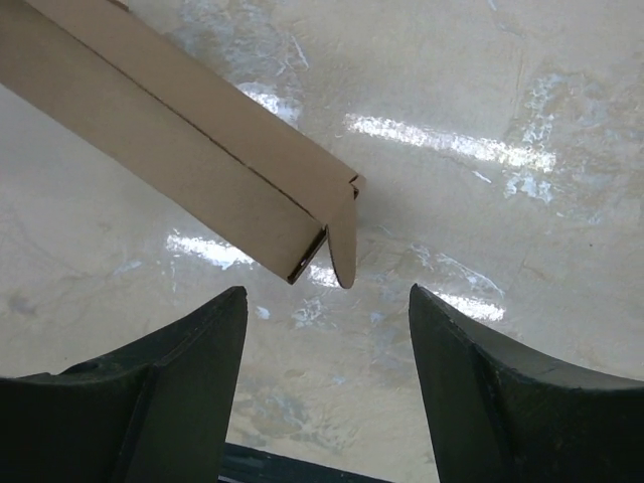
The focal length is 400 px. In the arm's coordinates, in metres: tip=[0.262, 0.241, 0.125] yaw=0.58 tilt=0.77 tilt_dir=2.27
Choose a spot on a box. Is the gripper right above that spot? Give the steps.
Box: at (82, 59)
Spot straight below the gripper: (346, 255)
Error right in the picture ≈ -0.103 m
Error up in the picture ≈ 0.093 m
Picture right, in the arm's axes = (cos(yaw), sin(yaw)) = (cos(0.58), sin(0.58)) = (0.836, 0.548)
Picture up, in the arm's axes = (-sin(yaw), cos(yaw)) = (-0.548, 0.836)
Move = error right × picture right + error up × picture up = -0.103 × (0.836, 0.548) + 0.093 × (-0.548, 0.836) = (-0.137, 0.021) m
Target = tip + move = (0.262, 0.241) + (-0.137, 0.021) = (0.125, 0.262) m
Length of the move = √((-0.137)² + 0.021²) = 0.139 m
Lined up (within 0.02 m)? 0.139 ≥ 0.02, so no
